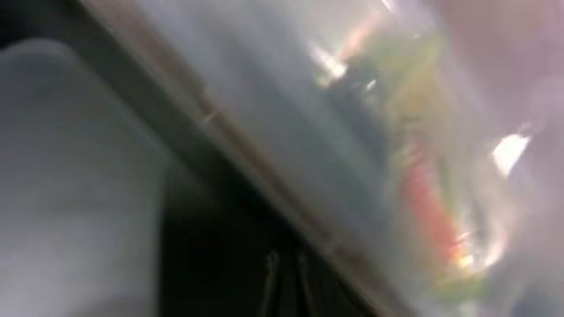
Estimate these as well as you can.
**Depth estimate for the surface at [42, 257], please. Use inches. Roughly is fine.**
About 4 in.

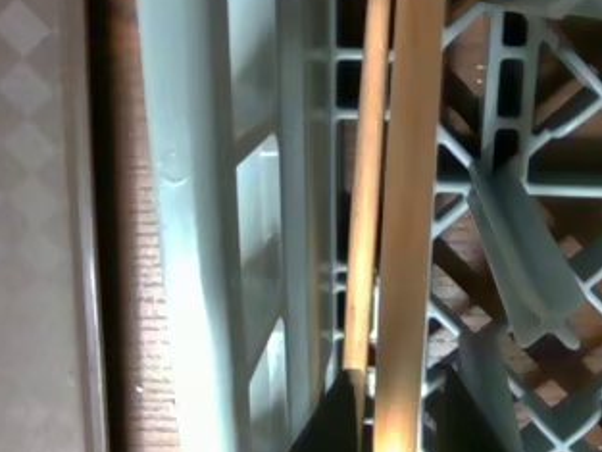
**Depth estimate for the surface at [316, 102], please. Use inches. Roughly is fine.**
About 6 in.

